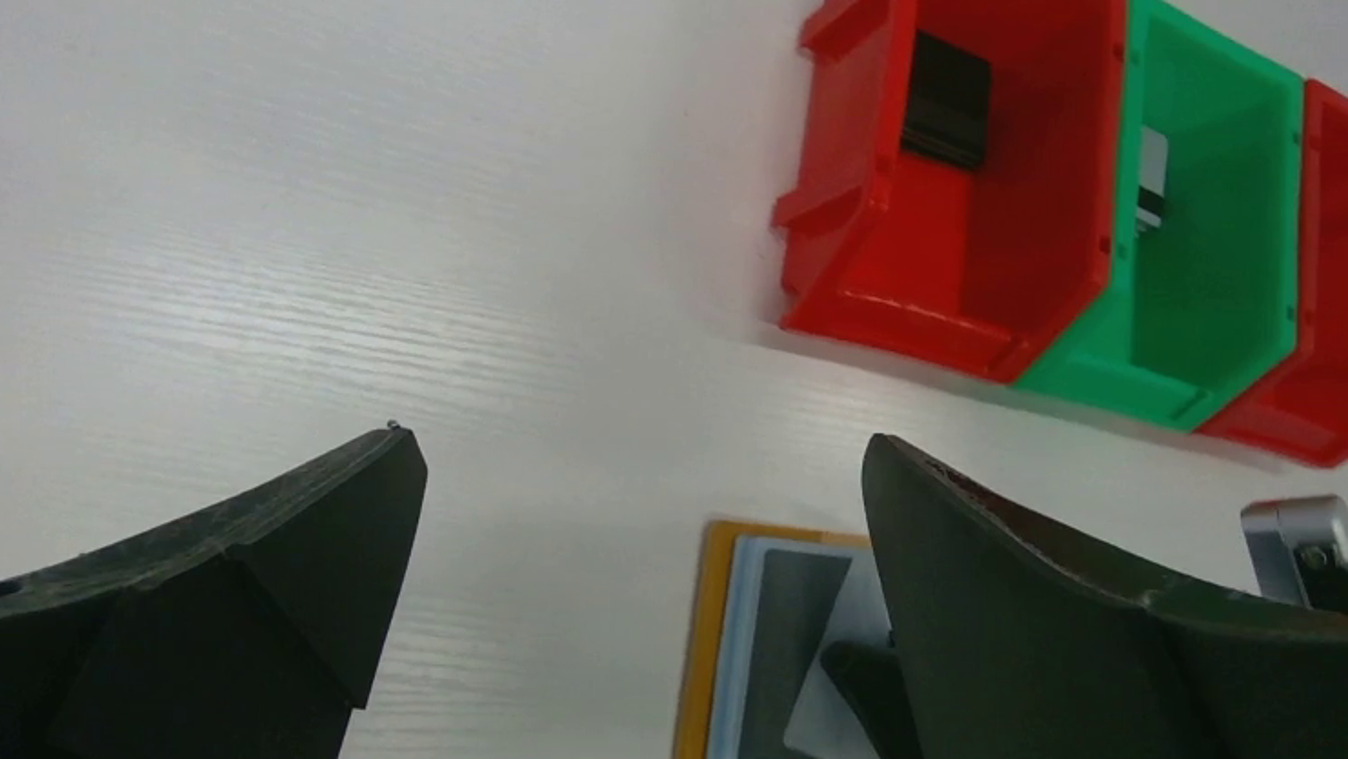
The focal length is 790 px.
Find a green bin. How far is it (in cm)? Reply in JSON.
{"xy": [1181, 335], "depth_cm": 40.2}
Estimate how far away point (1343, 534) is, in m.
0.211
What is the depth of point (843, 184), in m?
0.300
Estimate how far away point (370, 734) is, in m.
0.276
